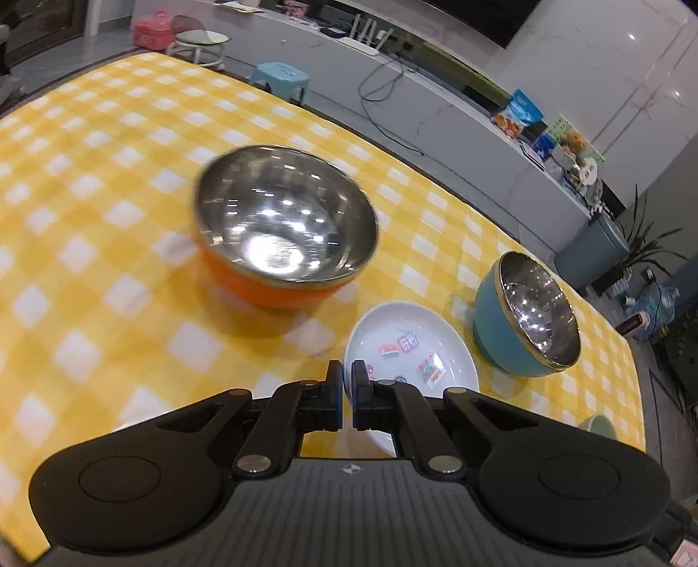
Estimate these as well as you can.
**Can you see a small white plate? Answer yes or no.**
Yes.

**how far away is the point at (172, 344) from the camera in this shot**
18.3 centimetres.

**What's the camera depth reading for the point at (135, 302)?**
18.4 centimetres.

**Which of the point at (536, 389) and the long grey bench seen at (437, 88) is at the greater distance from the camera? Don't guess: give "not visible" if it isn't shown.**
Looks like the long grey bench seen at (437, 88).

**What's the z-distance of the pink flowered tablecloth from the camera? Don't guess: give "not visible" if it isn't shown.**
not visible

